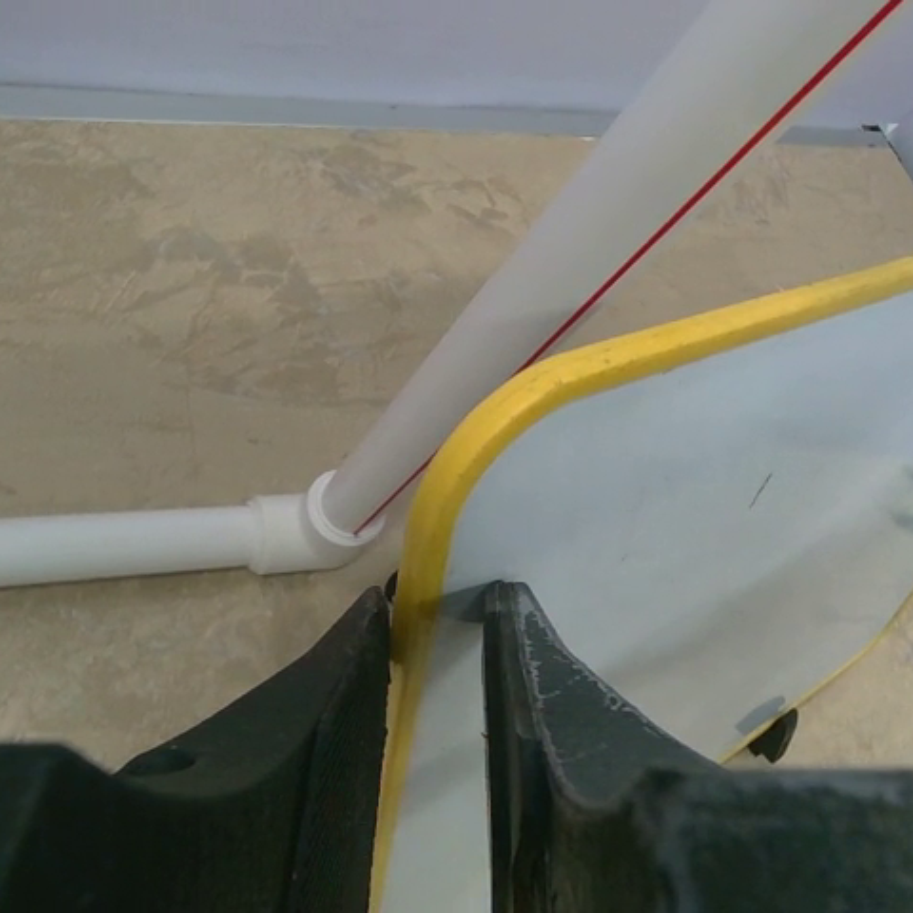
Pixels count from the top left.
Would you say the whiteboard located at x=725, y=476 is less than 3 cm from the gripper's fingertips? Reply YES or NO.
Answer: NO.
Would you say the white pipe located at x=757, y=52 is less than 22 cm from the gripper's fingertips? Reply YES or NO.
Answer: YES.
